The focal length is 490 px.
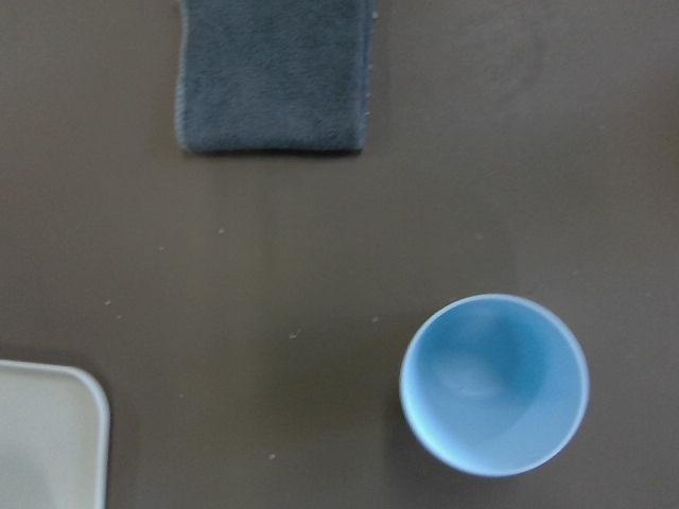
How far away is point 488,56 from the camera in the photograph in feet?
0.975

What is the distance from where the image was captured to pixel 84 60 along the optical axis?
0.349 meters

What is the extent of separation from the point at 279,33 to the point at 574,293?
9.49 inches

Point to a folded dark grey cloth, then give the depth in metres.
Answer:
[276, 74], 0.312 metres

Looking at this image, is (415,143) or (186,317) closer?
(415,143)

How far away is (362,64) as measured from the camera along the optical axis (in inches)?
11.84

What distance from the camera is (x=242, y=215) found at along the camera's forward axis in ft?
1.061

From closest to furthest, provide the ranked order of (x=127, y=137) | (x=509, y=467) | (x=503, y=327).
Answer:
(x=509, y=467) → (x=503, y=327) → (x=127, y=137)

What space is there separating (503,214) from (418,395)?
120 mm

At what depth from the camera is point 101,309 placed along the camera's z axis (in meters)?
0.341

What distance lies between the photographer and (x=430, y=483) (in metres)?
0.296

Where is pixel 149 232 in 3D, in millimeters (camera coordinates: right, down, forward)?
(-131, -14, 336)

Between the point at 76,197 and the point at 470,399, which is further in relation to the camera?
the point at 76,197

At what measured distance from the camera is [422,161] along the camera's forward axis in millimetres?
303

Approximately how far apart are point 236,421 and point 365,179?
0.178 m

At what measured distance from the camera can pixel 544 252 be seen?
28.8cm

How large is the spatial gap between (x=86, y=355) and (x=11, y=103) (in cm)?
19.5

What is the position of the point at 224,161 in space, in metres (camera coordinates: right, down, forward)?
(-0.078, -0.061, 0.327)
